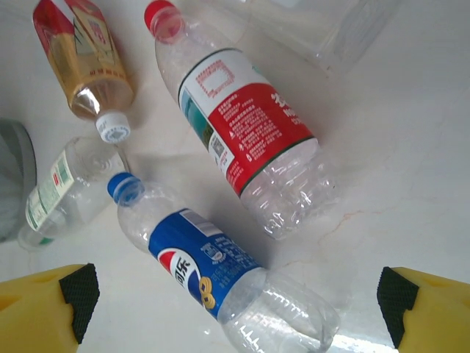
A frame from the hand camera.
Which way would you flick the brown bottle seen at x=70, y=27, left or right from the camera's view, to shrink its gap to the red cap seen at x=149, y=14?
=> right
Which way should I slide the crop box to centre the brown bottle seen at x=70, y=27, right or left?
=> left
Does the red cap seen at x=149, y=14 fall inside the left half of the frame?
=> yes
